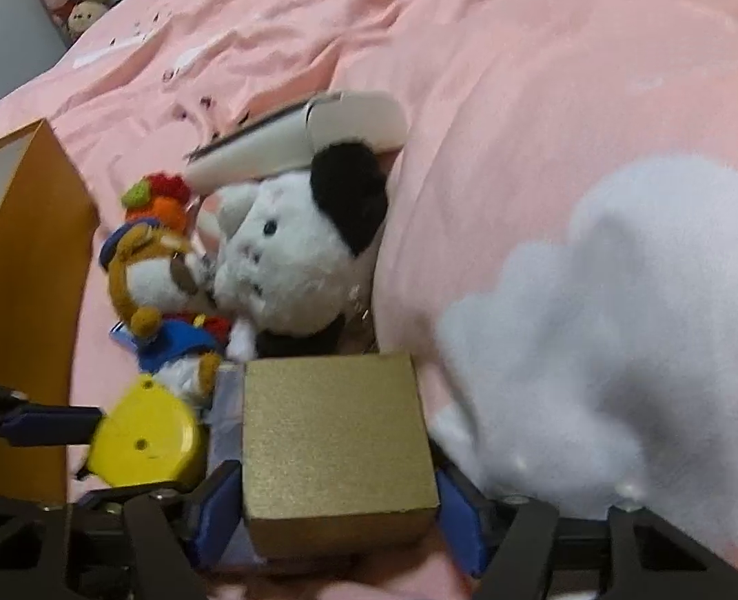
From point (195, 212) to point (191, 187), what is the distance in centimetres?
1.8

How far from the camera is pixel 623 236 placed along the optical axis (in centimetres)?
11.2

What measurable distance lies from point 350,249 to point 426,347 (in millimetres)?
72

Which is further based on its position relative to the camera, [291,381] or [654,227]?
[291,381]

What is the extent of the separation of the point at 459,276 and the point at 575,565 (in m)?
0.092

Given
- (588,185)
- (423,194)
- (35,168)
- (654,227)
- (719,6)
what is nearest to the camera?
(654,227)

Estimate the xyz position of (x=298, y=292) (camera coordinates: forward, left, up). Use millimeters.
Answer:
(218, 30, 3)

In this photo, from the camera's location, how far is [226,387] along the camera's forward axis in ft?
0.710

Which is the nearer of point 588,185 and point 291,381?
point 588,185

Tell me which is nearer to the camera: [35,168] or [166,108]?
[35,168]

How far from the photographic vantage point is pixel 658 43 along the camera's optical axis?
0.158 m

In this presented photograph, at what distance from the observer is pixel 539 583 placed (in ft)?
0.208

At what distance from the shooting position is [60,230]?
314 millimetres

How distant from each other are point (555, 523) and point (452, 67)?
8.08 inches

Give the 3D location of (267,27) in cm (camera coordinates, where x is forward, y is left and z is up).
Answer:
(47.2, 10.1, 28.5)

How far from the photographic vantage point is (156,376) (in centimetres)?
24.4

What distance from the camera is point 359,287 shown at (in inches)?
8.85

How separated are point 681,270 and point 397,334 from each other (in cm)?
10.7

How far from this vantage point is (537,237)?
5.24 inches

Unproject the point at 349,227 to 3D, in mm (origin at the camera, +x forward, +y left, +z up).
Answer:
(215, 8, 31)

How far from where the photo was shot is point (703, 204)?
97 millimetres

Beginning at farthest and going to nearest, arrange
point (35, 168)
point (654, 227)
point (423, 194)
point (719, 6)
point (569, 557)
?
1. point (719, 6)
2. point (35, 168)
3. point (423, 194)
4. point (654, 227)
5. point (569, 557)

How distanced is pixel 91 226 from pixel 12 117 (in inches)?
16.24
